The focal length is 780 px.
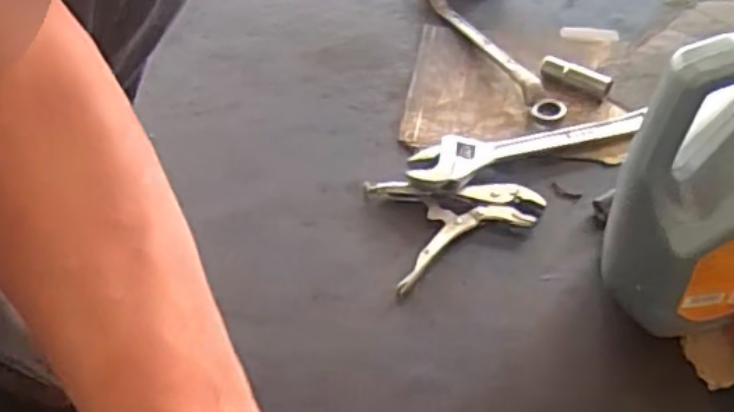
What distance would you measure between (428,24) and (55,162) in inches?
27.26

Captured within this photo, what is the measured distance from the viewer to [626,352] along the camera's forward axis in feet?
2.165

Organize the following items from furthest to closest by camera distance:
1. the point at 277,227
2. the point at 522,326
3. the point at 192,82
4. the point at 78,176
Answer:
the point at 192,82 → the point at 277,227 → the point at 522,326 → the point at 78,176

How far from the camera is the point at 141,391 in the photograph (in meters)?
0.315

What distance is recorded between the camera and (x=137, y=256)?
0.328 m

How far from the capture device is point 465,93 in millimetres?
873

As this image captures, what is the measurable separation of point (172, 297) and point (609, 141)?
581 mm

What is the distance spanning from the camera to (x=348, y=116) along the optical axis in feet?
2.870

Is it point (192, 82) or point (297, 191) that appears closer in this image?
point (297, 191)

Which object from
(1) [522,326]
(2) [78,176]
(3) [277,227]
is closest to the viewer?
(2) [78,176]

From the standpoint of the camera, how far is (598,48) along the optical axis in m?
0.897

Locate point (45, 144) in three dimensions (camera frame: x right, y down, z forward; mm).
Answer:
(-120, -23, 313)

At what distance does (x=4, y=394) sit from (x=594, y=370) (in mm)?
501

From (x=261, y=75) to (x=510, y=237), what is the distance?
359 mm

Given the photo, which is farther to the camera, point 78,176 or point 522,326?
point 522,326

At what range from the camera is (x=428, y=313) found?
2.330 feet

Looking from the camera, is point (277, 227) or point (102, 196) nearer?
point (102, 196)

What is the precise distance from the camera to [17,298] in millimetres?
325

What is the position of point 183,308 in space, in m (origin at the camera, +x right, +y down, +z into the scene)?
(-0.075, 0.042, 0.334)

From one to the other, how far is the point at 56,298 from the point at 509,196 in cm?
52.0

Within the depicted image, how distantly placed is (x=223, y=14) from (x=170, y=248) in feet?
2.442

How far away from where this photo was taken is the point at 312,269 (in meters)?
0.755

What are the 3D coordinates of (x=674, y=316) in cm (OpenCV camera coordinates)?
(25.9, 9.3, 63.3)
